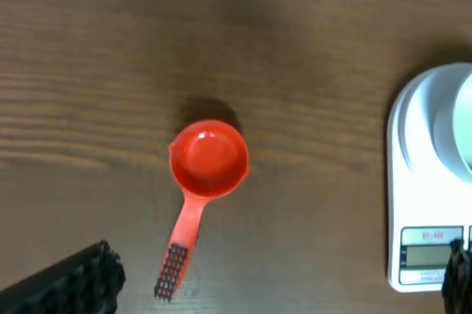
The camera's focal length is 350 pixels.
- Which direction in the picture, right or left, would the red scoop at pixel (x=208, y=148) travel if it were pushed directly toward the gripper?
- Right.
- In the camera's view, would moving the gripper a little to the left bring it sideways nearer to the red scoop at pixel (x=208, y=148)?
- Yes.
- Which side of the scale at pixel (x=445, y=209) do I nudge, left or right, so it ends up farther from the middle of the image?
- Left.
- Would the NumPy slice img[:, img.shape[1] // 2:] include the part of the scale at pixel (x=445, y=209)?
- Yes.
